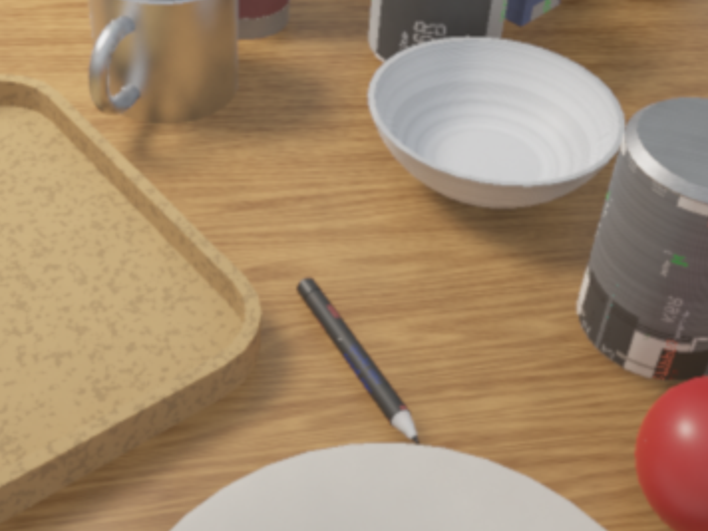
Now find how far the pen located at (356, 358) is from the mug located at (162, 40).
roughly 8.4 inches
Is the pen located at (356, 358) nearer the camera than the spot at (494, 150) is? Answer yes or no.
yes
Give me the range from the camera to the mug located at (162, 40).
roughly 21.9 inches
